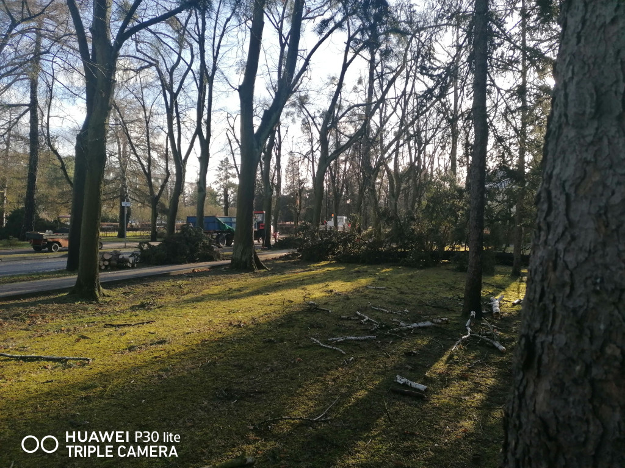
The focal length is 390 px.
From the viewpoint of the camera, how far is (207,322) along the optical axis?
6477mm

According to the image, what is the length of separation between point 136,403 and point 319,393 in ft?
5.40

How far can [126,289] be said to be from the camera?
10.1 meters

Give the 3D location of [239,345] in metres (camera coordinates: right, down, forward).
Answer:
(-0.96, 1.46, 5.16)

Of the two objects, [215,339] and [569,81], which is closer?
[569,81]

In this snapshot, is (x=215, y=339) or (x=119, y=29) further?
(x=119, y=29)

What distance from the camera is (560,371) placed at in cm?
159

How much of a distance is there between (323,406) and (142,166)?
29.9m

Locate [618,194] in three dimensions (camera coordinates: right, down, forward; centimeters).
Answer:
(117, -15, 150)

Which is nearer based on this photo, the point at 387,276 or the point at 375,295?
the point at 375,295

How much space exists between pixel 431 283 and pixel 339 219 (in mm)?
33216

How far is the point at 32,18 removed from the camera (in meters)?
8.43

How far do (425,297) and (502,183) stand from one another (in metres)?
3.41

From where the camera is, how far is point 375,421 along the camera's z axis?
10.8 feet

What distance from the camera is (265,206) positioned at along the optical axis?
26.5m

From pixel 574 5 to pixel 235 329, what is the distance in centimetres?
538

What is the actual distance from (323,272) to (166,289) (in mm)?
5730

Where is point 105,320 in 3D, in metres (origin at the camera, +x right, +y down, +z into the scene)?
(-3.49, 1.46, 6.66)

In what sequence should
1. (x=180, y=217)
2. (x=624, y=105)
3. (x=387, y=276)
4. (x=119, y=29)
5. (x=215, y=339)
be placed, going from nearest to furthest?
1. (x=624, y=105)
2. (x=215, y=339)
3. (x=119, y=29)
4. (x=387, y=276)
5. (x=180, y=217)

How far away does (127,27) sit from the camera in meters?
8.30

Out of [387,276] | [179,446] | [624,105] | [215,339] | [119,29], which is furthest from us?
[387,276]

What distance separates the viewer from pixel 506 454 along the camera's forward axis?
70.5 inches

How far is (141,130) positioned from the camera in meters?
28.6
